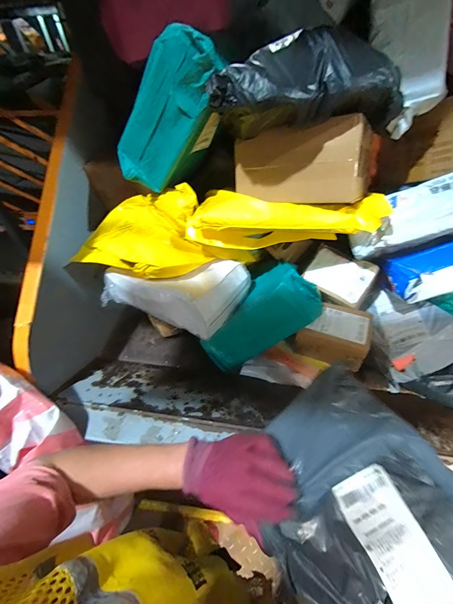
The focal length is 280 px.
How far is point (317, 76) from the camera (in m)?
0.365
